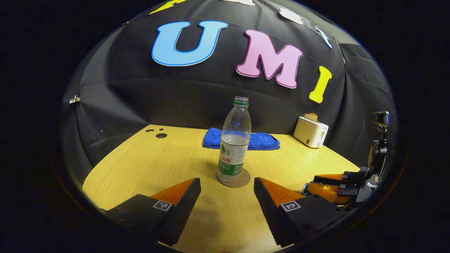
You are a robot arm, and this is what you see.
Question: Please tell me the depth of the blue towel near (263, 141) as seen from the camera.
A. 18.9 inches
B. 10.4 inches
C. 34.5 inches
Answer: A.

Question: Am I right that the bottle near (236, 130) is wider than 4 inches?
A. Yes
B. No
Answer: B.

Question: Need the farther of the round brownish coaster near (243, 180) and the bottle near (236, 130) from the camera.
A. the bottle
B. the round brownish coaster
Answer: B.

